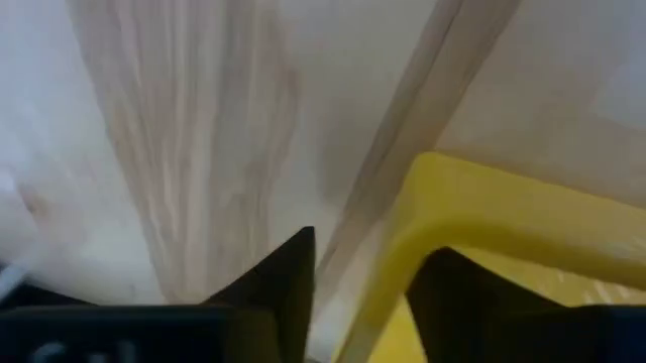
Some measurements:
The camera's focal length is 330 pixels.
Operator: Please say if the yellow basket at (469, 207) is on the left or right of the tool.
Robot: right
